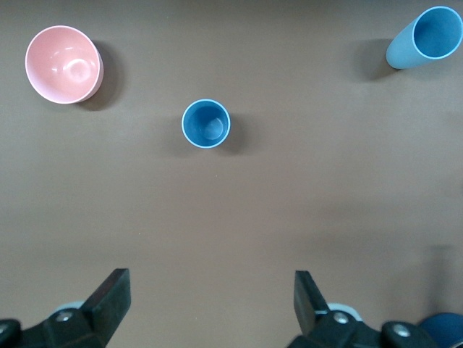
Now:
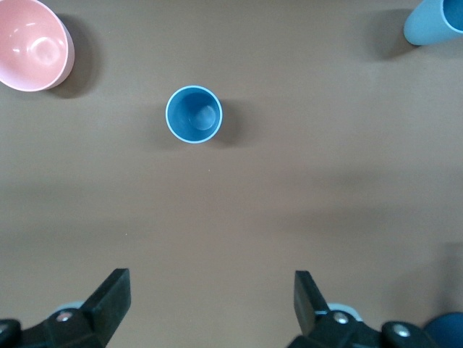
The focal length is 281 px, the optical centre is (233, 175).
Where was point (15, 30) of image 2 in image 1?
[55, 53]
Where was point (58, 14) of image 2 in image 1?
[92, 40]
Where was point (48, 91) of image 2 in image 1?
[77, 104]
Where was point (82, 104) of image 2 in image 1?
[106, 116]
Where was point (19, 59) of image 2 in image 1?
[56, 77]
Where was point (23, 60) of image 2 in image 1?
[59, 78]
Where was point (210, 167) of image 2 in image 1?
[217, 172]
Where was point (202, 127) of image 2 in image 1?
[211, 137]
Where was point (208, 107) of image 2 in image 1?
[217, 119]
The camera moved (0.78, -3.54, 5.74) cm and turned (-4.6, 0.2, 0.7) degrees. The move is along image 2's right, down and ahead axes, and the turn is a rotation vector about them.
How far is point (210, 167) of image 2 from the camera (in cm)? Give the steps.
Same point in image 1: (217, 172)
Lens distortion: small
With the camera's turn undone = (217, 172) rotated by (4.6, -0.2, -0.7) degrees = (216, 150)
Disparity in y = 150 - 167 = -17 px
Pixels from centre = 150 - 175 = -25 px
Depth = (focal length * move down - pixels from centre * move ahead) / disparity = (281 * (-3.54) - (-25) * 5.74) / (-17) = (-994.74 - (-143.5)) / (-17) = -851.24 / (-17) = 50.1 cm
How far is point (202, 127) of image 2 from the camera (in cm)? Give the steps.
Same point in image 1: (211, 137)
Lens distortion: small
With the camera's turn undone = (211, 137) rotated by (4.6, -0.2, -0.7) degrees = (209, 114)
Disparity in y = 114 - 127 = -13 px
Pixels from centre = 114 - 175 = -61 px
Depth = (focal length * move down - pixels from centre * move ahead) / disparity = (281 * (-3.54) - (-61) * 5.74) / (-13) = (-994.74 - (-350.14)) / (-13) = -644.6 / (-13) = 49.6 cm
